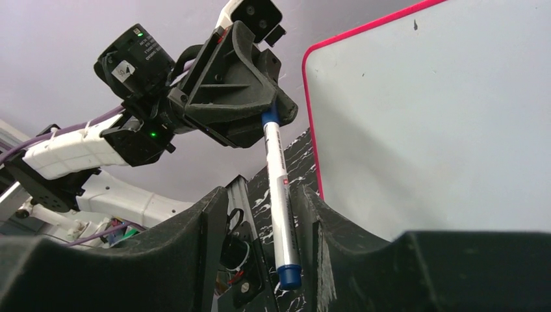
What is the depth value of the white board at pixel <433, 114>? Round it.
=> 9 in
